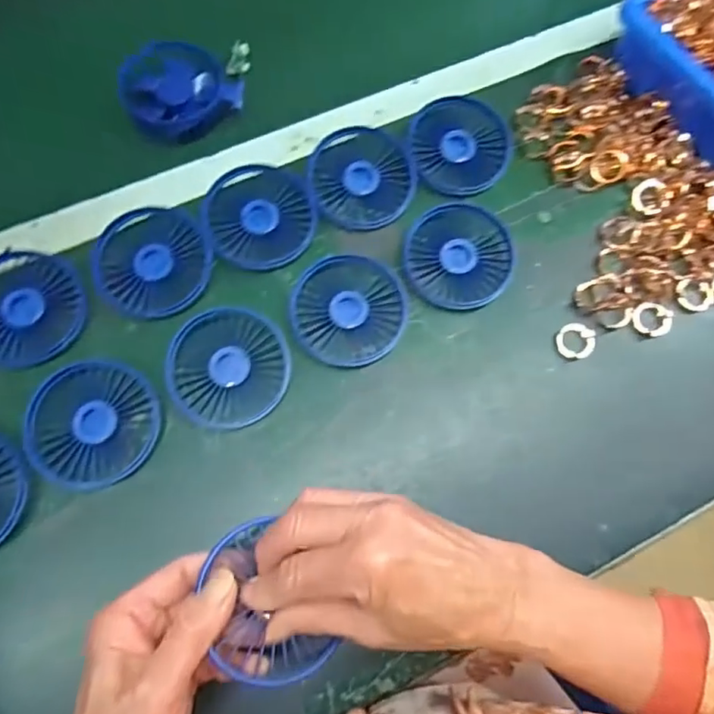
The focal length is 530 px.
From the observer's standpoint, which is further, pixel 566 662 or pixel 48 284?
pixel 48 284

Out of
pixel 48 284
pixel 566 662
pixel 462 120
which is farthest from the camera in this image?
pixel 462 120

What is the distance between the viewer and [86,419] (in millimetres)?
376

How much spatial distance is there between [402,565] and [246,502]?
0.168 metres

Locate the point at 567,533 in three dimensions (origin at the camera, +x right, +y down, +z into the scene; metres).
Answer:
(0.152, 0.128, 0.378)

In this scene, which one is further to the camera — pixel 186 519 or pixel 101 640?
pixel 186 519

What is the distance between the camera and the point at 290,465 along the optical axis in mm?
384

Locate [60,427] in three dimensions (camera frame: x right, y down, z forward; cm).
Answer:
(-20.6, 4.9, 37.0)

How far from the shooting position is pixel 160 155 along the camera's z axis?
66.2 centimetres

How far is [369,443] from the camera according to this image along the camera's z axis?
388 mm

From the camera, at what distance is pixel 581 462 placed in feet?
1.290

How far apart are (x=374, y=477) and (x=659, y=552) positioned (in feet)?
1.796

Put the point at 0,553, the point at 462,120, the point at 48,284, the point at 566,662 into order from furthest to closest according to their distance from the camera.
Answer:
1. the point at 462,120
2. the point at 48,284
3. the point at 0,553
4. the point at 566,662

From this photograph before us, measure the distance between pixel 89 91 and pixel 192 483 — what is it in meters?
0.499

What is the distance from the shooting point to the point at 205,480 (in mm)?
382

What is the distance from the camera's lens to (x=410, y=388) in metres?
0.400

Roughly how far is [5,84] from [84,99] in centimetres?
7.5

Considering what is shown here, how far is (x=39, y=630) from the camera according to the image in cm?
35.1

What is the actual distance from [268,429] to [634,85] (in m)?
0.443

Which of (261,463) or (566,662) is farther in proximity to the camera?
(261,463)

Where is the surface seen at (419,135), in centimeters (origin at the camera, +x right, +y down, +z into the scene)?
(5.3, -18.7, 45.1)

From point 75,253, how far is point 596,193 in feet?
1.418

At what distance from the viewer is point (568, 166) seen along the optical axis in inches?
17.84
